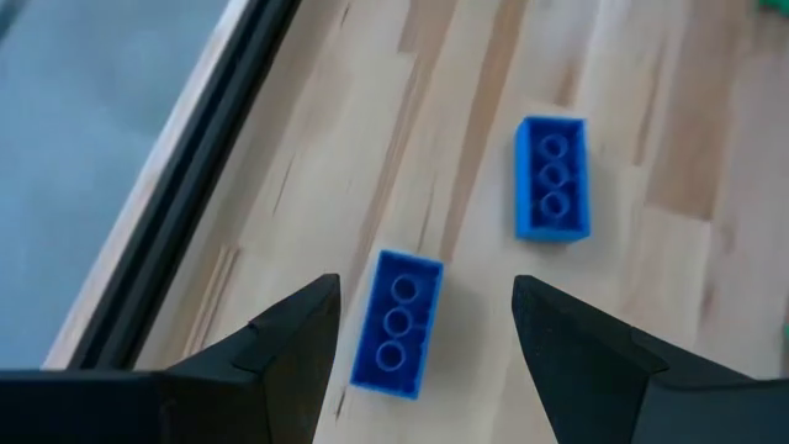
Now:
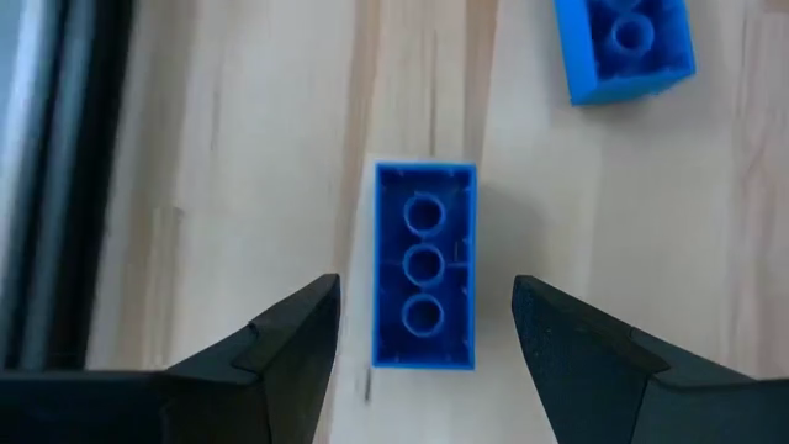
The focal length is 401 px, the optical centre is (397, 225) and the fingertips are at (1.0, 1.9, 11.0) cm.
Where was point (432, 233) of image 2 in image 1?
[407, 302]
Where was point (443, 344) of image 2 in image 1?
[399, 379]
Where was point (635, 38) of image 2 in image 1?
[558, 207]
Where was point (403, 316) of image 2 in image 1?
[377, 354]
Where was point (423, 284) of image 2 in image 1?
[395, 335]
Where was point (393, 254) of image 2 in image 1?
[379, 312]
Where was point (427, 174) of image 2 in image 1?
[412, 263]
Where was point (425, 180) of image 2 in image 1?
[410, 267]
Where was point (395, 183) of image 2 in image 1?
[389, 264]
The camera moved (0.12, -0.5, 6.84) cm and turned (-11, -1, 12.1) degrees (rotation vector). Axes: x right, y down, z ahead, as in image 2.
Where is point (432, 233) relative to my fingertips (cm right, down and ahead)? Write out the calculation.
Match in image 1: (407, 302)
Lens distortion: small
Without the rotation = (407, 302) rotated by (11, 1, -12.1) degrees = (421, 220)
Parallax in y = 220 − 233 = -13 px
Pixels from centre = 220 − 225 = -5 px
Depth = (focal length × move down − pixels from centre × move ahead) ÷ parallax = (401 × (-0.5) − (-5) × 6.84) ÷ (-13) = (-200.5 − (-34.2)) ÷ (-13) = -166.3 ÷ (-13) = 12.8 cm
Right of the camera = (x − centre x) × depth ÷ focal length = (432 − 397) × 12.8 ÷ 401 = 1.1 cm
Down from the camera = (y − centre y) × depth ÷ focal length = (233 − 225) × 12.8 ÷ 401 = 0.3 cm
Offset = (right, down, depth) − fingertips = (1.1, 0.3, 12.8) − (1.0, 1.9, 11.0) = (0.1, -1.6, 1.8) cm
If I closed now, would that point be between the fingertips? no
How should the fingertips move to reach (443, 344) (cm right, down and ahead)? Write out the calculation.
Match in image 1: (399, 379)
Lens distortion: small
Without the rotation = (399, 379) rotated by (11, 1, -12.1) degrees = (428, 292)
Parallax in y = 292 − 344 = -52 px
Pixels from centre = 292 − 225 = 67 px
Depth = (focal length × move down − pixels from centre × move ahead) ÷ parallax = (401 × (-0.5) − 67 × 6.84) ÷ (-52) = (-200.5 − 458.28) ÷ (-52) = -658.78 ÷ (-52) = 12.7 cm
Right of the camera = (x − centre x) × depth ÷ focal length = (443 − 397) × 12.7 ÷ 401 = 1.5 cm
Down from the camera = (y − centre y) × depth ÷ focal length = (344 − 225) × 12.7 ÷ 401 = 3.8 cm
Offset = (right, down, depth) − fingertips = (1.5, 3.8, 12.7) − (1.0, 1.9, 11.0) = (0.5, 1.9, 1.7) cm
If I closed now, would that point be between the fingertips? no
